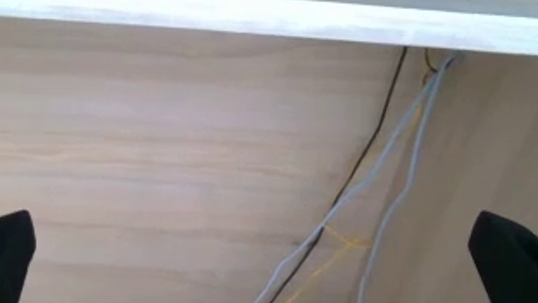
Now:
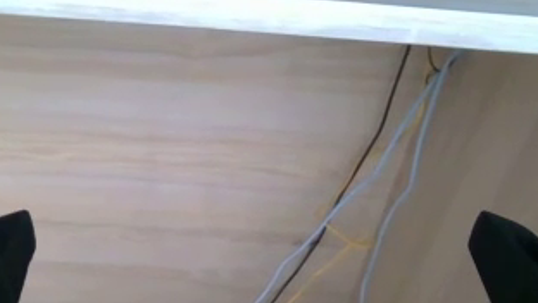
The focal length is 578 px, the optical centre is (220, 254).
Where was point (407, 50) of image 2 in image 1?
[404, 51]
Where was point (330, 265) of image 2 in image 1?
[328, 266]
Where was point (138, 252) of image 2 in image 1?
[136, 253]
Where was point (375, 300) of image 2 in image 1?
[373, 300]
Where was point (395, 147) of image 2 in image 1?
[393, 147]
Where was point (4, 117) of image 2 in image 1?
[1, 119]
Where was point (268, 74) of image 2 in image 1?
[265, 75]
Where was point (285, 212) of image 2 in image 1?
[283, 213]
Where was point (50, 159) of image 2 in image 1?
[48, 160]
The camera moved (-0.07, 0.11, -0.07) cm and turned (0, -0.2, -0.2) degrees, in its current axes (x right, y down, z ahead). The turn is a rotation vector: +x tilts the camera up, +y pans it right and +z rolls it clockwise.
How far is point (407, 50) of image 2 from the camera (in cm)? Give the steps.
In image 1: (404, 51)
Lens distortion: small
With the camera's turn undone = (404, 51) rotated by (0, 0.2, 0.2) degrees = (407, 51)
Shift in y = 51 - 50 = 1 px, too small to triangulate
Depth ≈ 79.2 cm
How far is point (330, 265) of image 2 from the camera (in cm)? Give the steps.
In image 1: (328, 266)
Lens distortion: small
With the camera's turn undone = (328, 266) rotated by (0, 0.2, 0.2) degrees = (330, 266)
Shift in y = 266 - 265 = 1 px, too small to triangulate
Depth ≈ 108.8 cm
